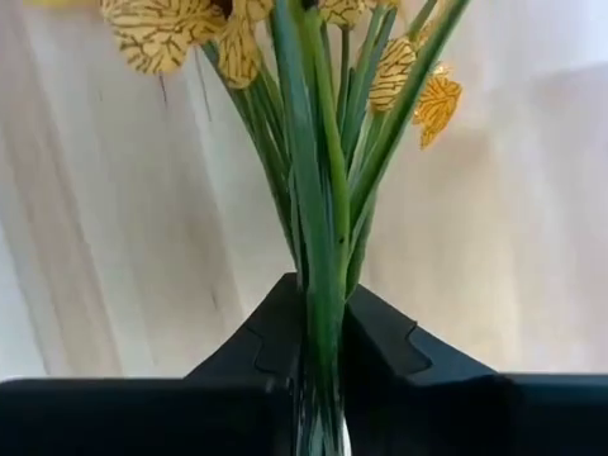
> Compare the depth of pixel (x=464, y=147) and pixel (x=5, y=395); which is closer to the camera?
Pixel (x=5, y=395)
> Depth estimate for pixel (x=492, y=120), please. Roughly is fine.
About 142 mm
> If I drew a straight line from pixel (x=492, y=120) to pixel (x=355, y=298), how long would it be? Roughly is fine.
About 91 mm
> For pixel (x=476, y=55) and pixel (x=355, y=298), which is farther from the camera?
Pixel (x=476, y=55)
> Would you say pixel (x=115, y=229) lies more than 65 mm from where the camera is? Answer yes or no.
Yes
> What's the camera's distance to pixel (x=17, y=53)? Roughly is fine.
About 133 mm
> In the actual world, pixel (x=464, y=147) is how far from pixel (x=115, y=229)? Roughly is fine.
About 124 mm
